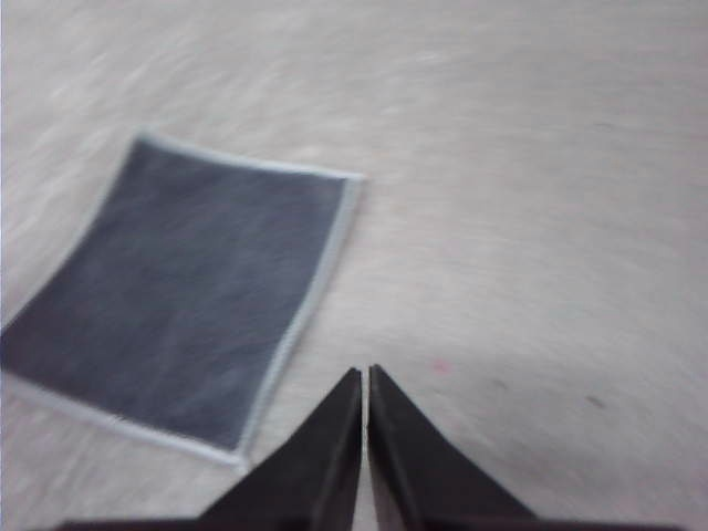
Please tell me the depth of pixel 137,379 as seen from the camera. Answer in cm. 34.6 cm
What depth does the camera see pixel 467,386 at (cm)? 30.8 cm
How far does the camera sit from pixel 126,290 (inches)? 15.6 in
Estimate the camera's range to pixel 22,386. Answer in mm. 356 mm
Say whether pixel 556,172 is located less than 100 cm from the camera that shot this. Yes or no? Yes
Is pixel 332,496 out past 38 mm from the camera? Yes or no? Yes
